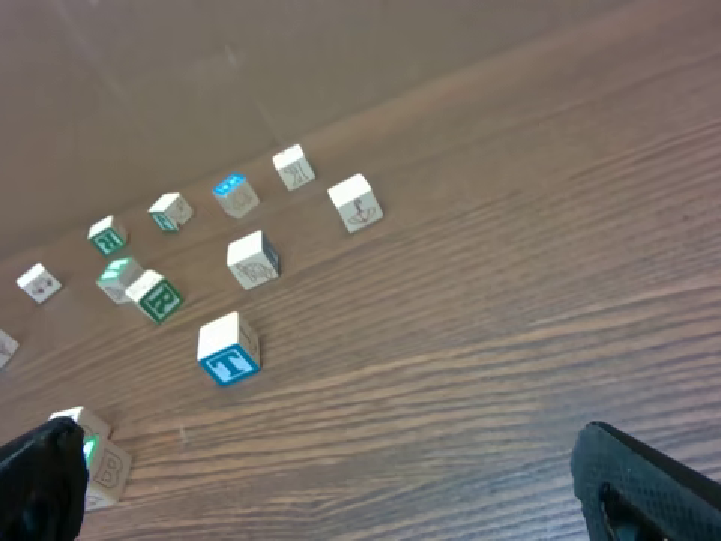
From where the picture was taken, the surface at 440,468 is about 22 cm away.
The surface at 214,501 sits 26 cm from the camera.
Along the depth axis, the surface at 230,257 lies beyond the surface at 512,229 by 6 cm.
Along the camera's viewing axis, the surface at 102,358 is 40 cm out.
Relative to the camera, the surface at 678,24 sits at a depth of 42 cm.
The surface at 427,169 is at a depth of 41 cm.
